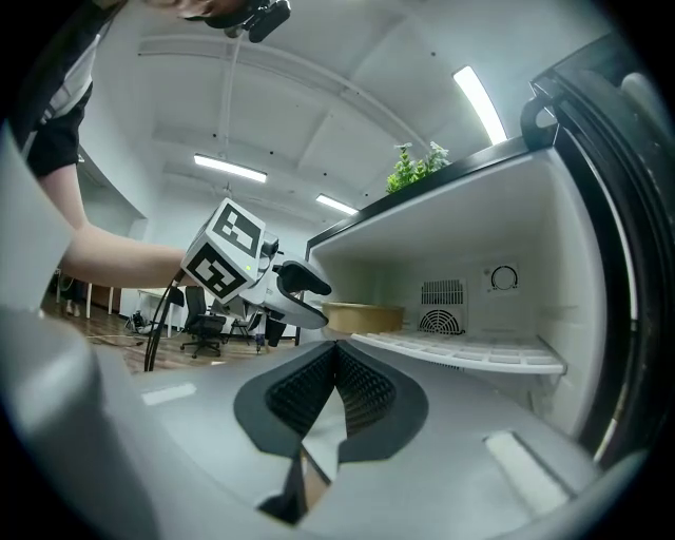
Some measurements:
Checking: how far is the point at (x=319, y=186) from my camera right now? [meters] 2.99
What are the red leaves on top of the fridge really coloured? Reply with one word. Green
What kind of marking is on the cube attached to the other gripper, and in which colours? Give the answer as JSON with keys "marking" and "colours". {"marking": "square fiducial-style code", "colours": ["black", "white"]}
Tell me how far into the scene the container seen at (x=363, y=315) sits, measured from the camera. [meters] 0.24
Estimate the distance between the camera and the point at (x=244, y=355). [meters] 2.16
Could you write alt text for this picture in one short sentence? A fisheye view from a gripper shows a person holding another gripper beside an open fridge.
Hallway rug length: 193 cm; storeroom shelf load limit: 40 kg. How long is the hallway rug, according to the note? 193 cm
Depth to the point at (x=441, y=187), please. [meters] 0.12
